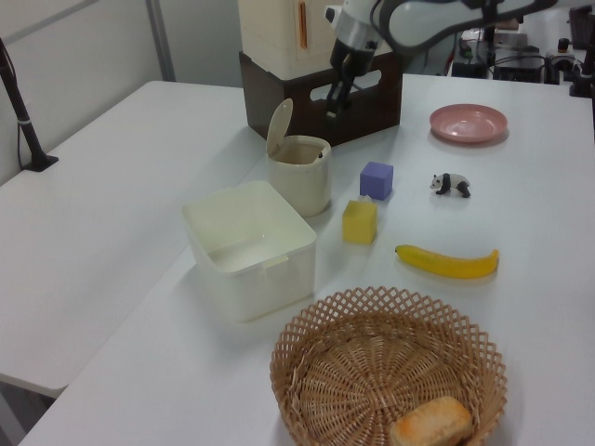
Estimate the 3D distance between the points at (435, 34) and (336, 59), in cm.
22.2
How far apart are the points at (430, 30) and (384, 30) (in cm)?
7.3
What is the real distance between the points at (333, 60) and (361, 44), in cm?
7.0
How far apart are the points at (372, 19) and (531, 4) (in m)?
0.26
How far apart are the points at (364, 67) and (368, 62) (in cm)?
1.1
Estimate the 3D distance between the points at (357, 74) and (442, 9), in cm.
22.9
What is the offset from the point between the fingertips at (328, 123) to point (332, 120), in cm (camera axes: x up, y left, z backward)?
0.1, -0.6, 2.3
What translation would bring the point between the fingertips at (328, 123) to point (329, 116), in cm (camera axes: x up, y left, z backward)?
0.8, 0.0, 2.6
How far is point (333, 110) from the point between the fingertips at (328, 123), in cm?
5.9
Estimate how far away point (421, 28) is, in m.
0.84
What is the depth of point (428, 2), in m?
0.83
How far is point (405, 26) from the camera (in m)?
0.85
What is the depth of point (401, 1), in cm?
84.3
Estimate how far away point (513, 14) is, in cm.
81.5
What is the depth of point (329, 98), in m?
1.04
